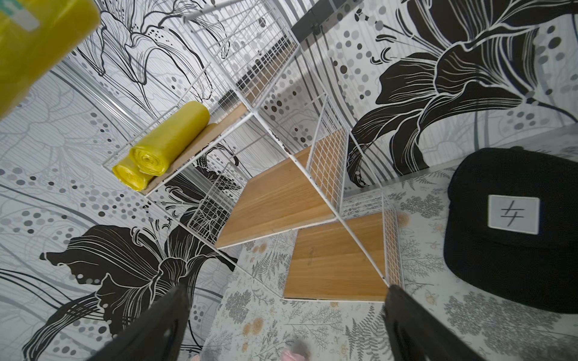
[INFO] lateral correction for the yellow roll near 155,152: Left.
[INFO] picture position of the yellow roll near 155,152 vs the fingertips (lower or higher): Higher.
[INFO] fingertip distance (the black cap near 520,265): 38 cm.
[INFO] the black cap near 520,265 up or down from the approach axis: Down.
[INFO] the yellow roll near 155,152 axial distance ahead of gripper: 19 cm.
